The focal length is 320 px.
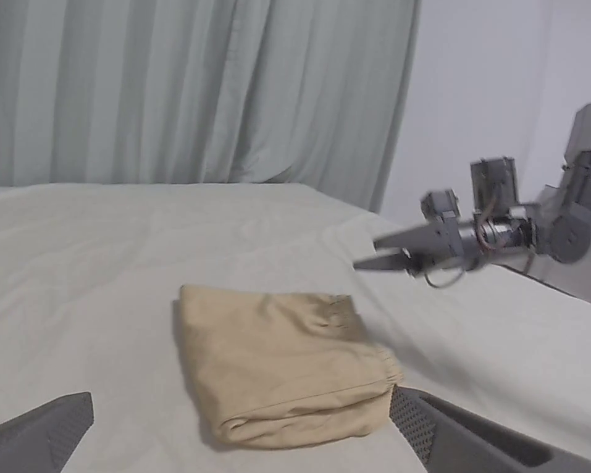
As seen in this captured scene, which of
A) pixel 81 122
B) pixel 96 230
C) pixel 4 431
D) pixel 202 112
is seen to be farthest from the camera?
pixel 202 112

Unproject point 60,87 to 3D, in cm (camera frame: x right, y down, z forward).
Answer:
(-74.9, -50.0, 80.7)

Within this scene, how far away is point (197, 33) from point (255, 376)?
122.8 centimetres

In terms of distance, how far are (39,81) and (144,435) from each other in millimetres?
1070

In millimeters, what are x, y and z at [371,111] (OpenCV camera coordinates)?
(477, -754, 1888)

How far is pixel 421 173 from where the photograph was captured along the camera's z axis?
2.126 meters

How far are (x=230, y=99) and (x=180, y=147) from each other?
0.291 m

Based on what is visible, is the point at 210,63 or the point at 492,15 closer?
the point at 210,63

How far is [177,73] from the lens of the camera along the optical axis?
1.082m

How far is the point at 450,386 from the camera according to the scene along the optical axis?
0.414m

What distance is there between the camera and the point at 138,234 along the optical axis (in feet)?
2.126

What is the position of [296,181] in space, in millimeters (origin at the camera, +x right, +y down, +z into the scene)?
(10, -299, 1749)

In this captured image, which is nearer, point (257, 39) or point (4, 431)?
point (4, 431)

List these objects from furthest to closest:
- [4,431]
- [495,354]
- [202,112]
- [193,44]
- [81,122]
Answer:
[202,112] → [193,44] → [81,122] → [495,354] → [4,431]

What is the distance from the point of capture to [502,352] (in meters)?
0.518

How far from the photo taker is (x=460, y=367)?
45.7 cm

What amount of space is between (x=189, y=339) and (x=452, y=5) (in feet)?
8.240

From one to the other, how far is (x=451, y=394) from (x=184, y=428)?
1.133 feet

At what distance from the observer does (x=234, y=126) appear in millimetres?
1302

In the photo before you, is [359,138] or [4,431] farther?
[359,138]

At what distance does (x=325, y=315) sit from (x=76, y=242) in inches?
19.46

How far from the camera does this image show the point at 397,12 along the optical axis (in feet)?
5.697

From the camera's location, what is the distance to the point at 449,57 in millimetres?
1898
